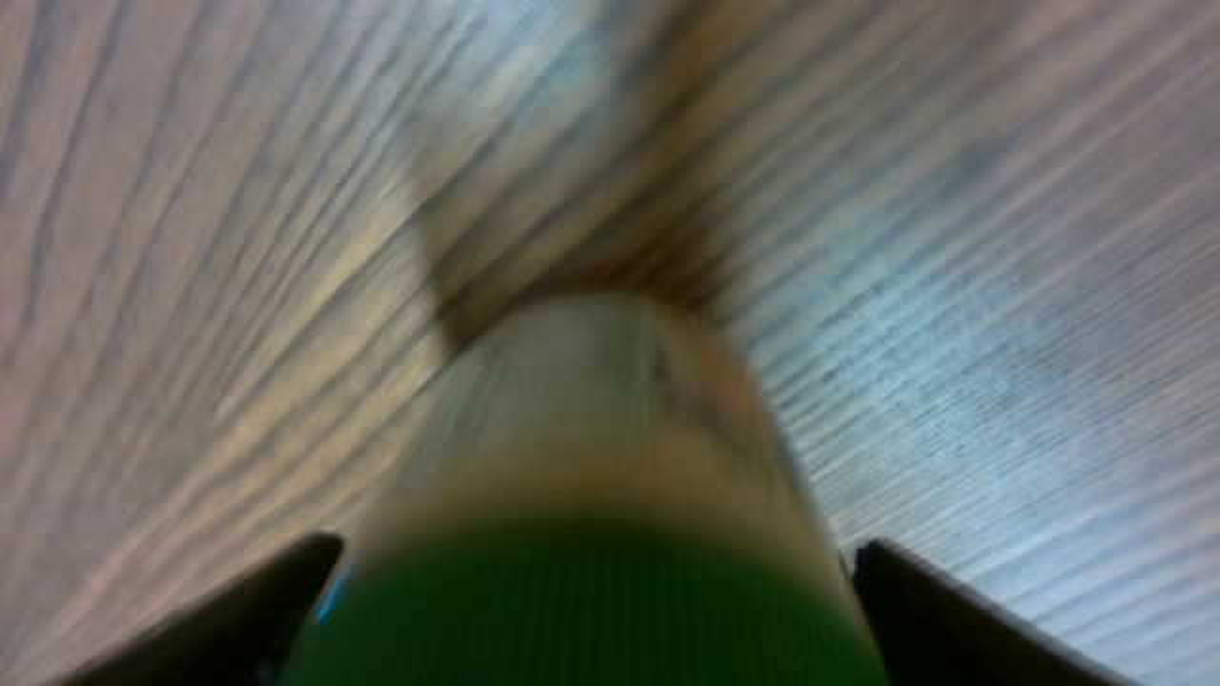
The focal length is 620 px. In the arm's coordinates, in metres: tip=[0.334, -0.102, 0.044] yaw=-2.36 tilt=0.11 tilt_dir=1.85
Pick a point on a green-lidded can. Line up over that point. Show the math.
Green-lidded can: at (591, 549)
Spot straight below the gripper: (616, 389)
Offset right in the picture ≈ 0.001 m
Offset up in the picture ≈ 0.030 m, ignoring height (the point only appears below the landing spot because of the viewpoint)
Picture right, in the arm's axes = (cos(yaw), sin(yaw)) = (cos(-2.36), sin(-2.36)) = (-0.710, -0.704)
Picture up, in the arm's axes = (-sin(yaw), cos(yaw)) = (0.704, -0.710)
Move = offset right × picture right + offset up × picture up = 0.001 × (-0.710, -0.704) + 0.030 × (0.704, -0.710) = (0.020, -0.022) m
Goal = tip + move = (0.334, -0.102) + (0.020, -0.022) = (0.354, -0.124) m
Length of the move = √(0.020² + (-0.022)²) = 0.030 m
Already lined up (within 0.02 m)? 0.030 ≥ 0.02, so no
